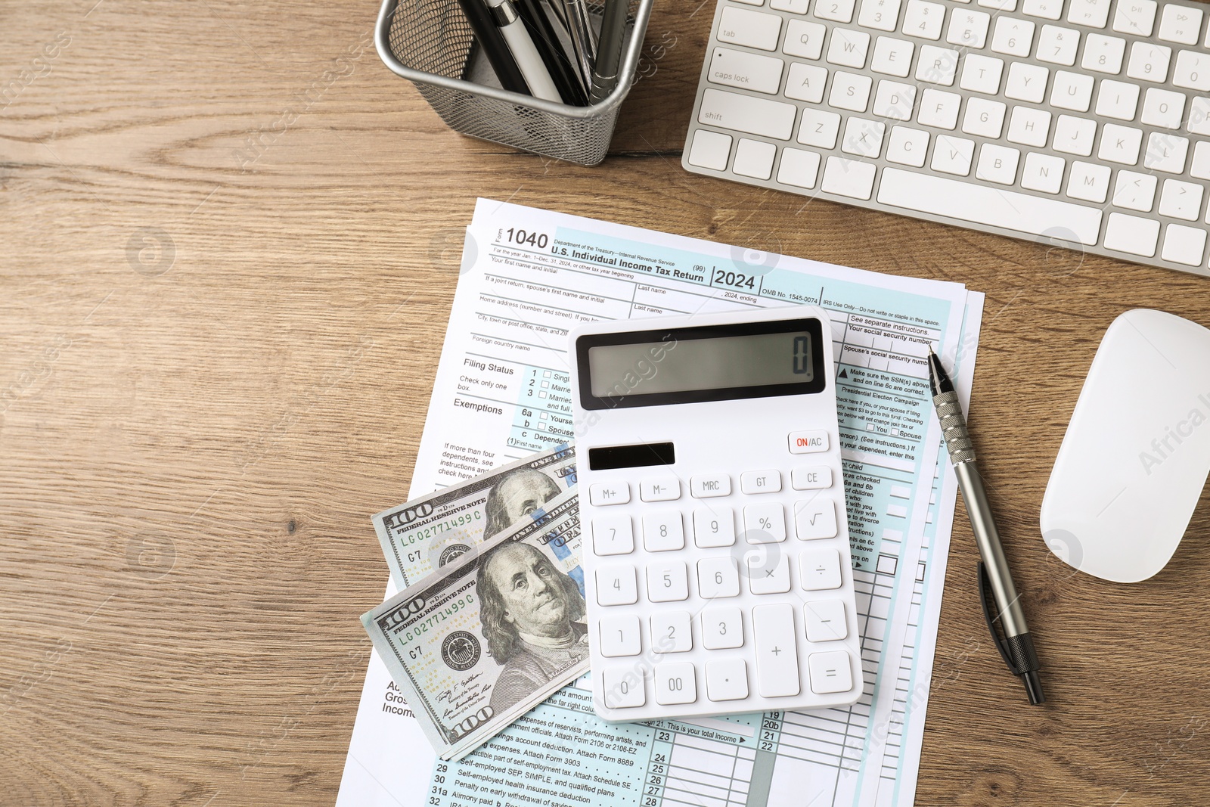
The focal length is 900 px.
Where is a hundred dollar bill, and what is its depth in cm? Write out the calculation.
Position in the image: (490, 631)
Edges: (417, 718), (578, 498)
Size in pixels = sqrt((578 - 417)**2 + (718 - 498)**2) = 273 px
True size ~ 11.1 cm
Distance = focal length * true size / size in pixels = 900 * 11.1 / 273 = 36.6 cm
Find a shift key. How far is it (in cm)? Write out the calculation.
Position in the image: (747, 114)
Edges: (702, 105), (792, 122)
Size in pixels = sqrt((792 - 702)**2 + (122 - 105)**2) = 92 px
True size ~ 3.9 cm
Distance = focal length * true size / size in pixels = 900 * 3.9 / 92 = 38.2 cm
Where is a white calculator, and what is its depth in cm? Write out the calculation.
Position in the image: (715, 516)
Edges: (697, 317), (730, 713)
Size in pixels = sqrt((730 - 697)**2 + (713 - 317)**2) = 397 px
True size ~ 15.8 cm
Distance = focal length * true size / size in pixels = 900 * 15.8 / 397 = 35.8 cm
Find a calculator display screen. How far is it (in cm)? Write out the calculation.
Position in the image: (701, 363)
Edges: (580, 373), (820, 353)
Size in pixels = sqrt((820 - 580)**2 + (373 - 353)**2) = 241 px
True size ~ 9.8 cm
Distance = focal length * true size / size in pixels = 900 * 9.8 / 241 = 36.6 cm
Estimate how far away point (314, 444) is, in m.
0.386
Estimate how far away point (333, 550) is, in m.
0.381
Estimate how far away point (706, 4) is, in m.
0.392
